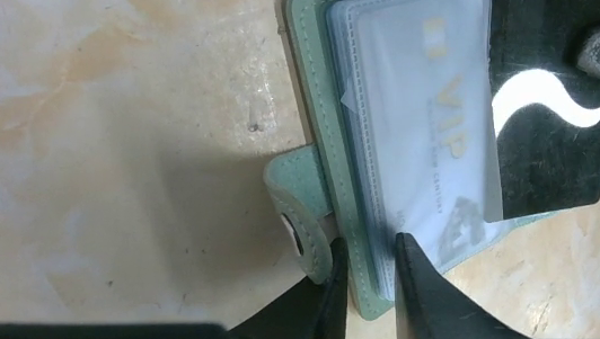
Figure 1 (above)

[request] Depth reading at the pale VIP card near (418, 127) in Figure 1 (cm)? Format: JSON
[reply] {"estimate_cm": 14.1}
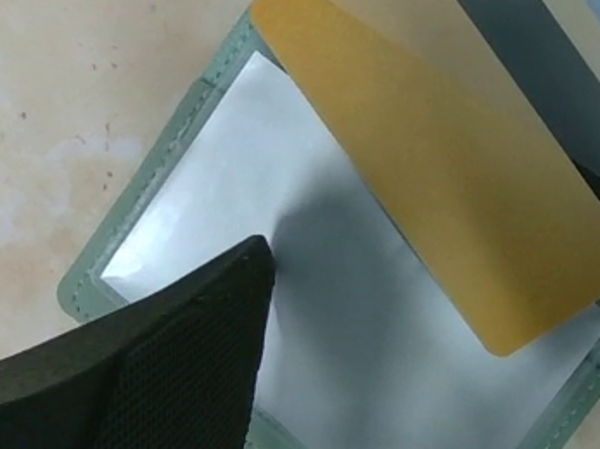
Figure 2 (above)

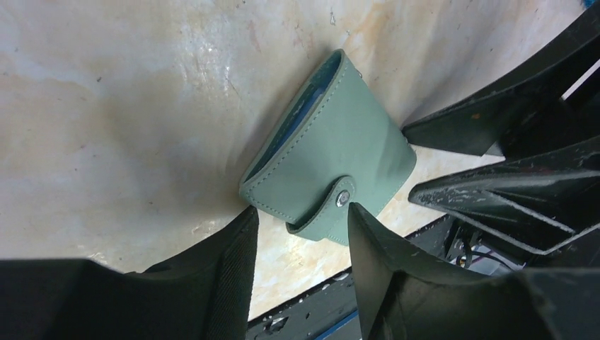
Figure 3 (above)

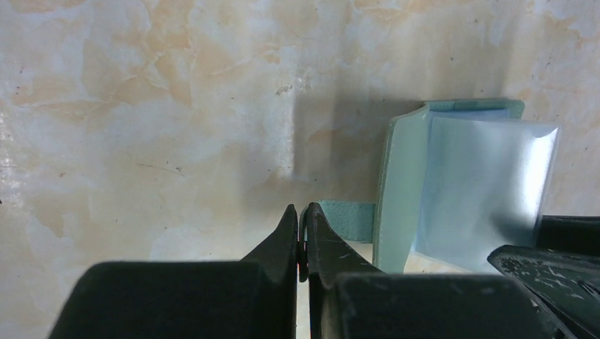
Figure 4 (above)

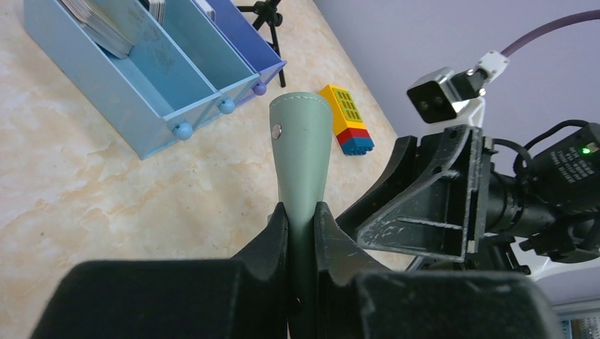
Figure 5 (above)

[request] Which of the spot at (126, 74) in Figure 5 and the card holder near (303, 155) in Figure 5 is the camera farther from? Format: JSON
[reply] {"estimate": "spot at (126, 74) in Figure 5"}
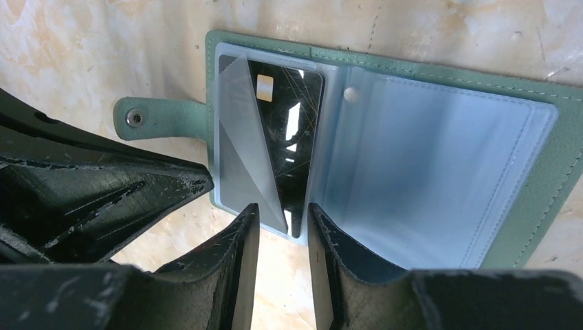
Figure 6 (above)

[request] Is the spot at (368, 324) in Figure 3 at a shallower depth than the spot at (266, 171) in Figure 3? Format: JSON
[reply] {"estimate": true}
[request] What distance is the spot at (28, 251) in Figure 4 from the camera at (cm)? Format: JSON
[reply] {"estimate_cm": 13.3}
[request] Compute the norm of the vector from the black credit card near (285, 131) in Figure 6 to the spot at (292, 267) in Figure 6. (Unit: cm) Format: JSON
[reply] {"estimate_cm": 9.2}
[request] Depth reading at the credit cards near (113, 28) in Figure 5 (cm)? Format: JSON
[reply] {"estimate_cm": 29.0}
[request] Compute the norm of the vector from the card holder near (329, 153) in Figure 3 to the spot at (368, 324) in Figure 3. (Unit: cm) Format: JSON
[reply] {"estimate_cm": 7.5}
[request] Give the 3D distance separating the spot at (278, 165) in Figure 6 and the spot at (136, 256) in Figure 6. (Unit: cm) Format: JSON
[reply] {"estimate_cm": 21.6}
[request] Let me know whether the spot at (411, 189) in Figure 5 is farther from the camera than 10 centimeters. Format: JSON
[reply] {"estimate": true}
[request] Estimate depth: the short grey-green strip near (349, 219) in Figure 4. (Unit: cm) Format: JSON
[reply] {"estimate_cm": 16.8}
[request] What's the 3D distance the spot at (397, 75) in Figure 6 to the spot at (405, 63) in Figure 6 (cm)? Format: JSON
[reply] {"estimate_cm": 0.5}
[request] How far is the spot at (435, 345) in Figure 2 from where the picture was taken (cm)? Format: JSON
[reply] {"estimate_cm": 15.8}
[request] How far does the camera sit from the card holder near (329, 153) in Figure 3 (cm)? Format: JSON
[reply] {"estimate_cm": 14.5}
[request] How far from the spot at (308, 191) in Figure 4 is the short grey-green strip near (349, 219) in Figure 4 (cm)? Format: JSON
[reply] {"estimate_cm": 2.7}
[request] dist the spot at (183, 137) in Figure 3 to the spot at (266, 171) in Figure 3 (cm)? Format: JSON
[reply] {"estimate_cm": 3.6}
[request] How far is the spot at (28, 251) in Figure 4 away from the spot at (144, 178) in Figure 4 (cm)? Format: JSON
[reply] {"estimate_cm": 5.5}
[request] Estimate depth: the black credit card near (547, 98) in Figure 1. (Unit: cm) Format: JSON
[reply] {"estimate_cm": 16.0}
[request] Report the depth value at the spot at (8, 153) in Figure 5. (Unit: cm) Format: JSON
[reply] {"estimate_cm": 23.8}
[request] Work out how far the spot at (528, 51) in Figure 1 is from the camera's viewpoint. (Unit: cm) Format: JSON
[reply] {"estimate_cm": 15.3}
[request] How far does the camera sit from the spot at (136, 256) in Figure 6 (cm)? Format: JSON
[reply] {"estimate_cm": 28.3}
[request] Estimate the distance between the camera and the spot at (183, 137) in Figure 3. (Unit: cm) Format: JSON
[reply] {"estimate_cm": 11.4}
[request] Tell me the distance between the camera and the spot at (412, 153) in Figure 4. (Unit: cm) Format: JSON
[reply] {"estimate_cm": 16.0}
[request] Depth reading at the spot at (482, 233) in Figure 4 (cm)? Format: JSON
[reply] {"estimate_cm": 17.7}
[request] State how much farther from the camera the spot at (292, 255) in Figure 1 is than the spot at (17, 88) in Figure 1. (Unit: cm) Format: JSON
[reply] {"estimate_cm": 3.8}
